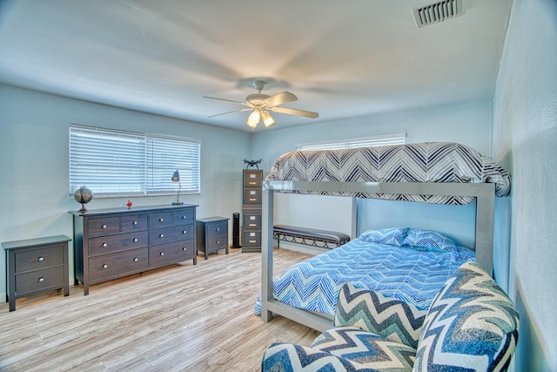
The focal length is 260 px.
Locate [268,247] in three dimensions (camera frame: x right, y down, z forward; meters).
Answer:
(-0.10, 0.62, 2.58)

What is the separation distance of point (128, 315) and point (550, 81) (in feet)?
11.1

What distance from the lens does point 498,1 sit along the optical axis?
146 centimetres

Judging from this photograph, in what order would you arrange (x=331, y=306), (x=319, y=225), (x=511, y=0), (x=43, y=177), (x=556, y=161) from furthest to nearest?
(x=319, y=225) → (x=43, y=177) → (x=331, y=306) → (x=511, y=0) → (x=556, y=161)

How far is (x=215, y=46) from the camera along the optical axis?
2000 mm

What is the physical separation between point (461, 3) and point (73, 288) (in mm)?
4682

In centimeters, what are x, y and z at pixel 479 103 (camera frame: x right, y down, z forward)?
(256, -105, 329)

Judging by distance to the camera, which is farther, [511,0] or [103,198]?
[103,198]

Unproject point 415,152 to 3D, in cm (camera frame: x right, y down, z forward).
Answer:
(89, -22, 169)

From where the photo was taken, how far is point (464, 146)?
1.58m

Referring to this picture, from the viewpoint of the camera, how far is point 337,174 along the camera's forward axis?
1997 millimetres

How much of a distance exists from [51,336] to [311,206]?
388cm

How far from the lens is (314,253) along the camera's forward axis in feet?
15.9

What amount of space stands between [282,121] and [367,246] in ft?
8.36

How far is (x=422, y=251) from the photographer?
3.22m

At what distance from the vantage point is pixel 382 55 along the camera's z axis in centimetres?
212

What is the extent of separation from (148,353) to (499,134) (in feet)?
11.4

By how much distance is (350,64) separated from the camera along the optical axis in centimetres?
228

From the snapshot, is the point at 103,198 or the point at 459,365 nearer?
the point at 459,365

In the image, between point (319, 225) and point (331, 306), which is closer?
point (331, 306)

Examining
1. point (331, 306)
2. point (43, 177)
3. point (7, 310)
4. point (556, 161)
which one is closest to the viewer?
point (556, 161)

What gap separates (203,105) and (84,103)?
157 centimetres

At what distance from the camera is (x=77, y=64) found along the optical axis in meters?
2.35
